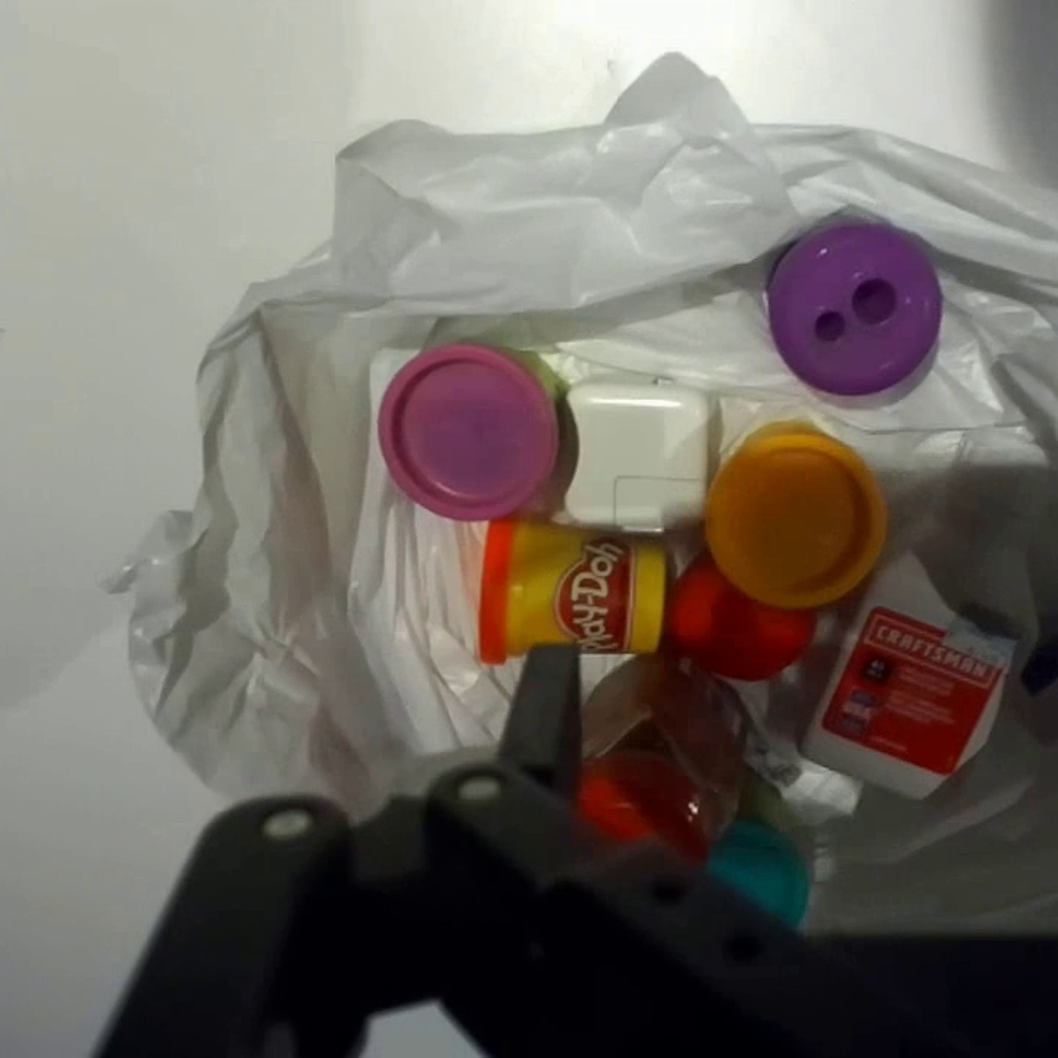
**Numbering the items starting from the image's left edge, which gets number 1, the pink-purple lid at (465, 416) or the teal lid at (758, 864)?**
The pink-purple lid

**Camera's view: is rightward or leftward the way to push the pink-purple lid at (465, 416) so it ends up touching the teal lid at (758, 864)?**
Rightward

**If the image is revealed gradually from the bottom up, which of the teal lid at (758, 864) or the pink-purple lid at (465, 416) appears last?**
The pink-purple lid

